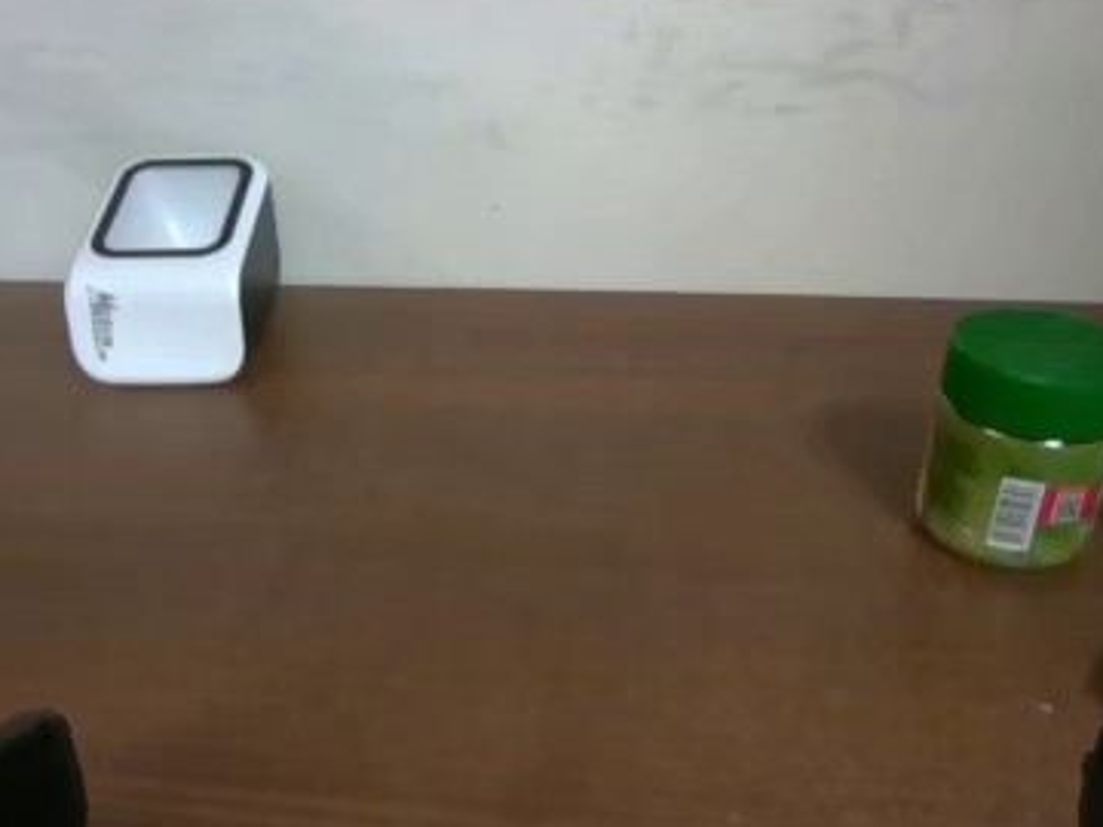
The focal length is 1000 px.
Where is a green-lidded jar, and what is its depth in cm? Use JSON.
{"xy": [1040, 375], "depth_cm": 34.7}
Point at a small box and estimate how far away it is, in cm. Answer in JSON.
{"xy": [173, 280], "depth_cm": 50.0}
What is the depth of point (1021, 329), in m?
0.38
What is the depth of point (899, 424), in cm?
48.8
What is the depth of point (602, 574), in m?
0.39
